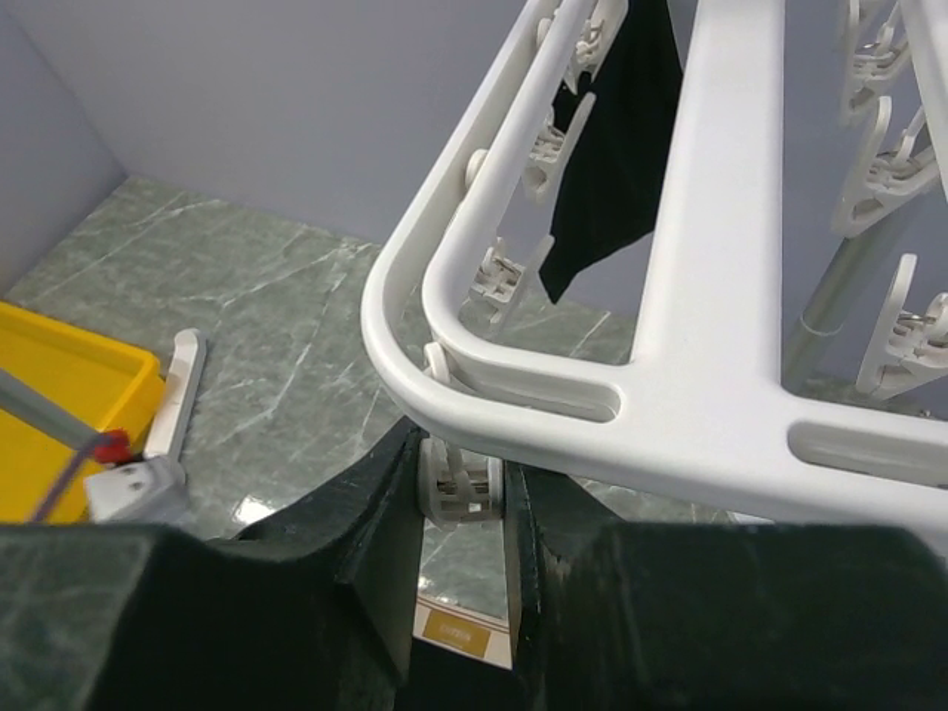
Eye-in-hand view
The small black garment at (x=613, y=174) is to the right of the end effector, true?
yes
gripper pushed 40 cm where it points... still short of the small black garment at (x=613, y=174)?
no
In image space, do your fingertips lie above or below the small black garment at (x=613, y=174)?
below
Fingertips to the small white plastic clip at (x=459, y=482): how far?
23 mm
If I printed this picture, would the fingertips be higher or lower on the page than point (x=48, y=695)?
higher
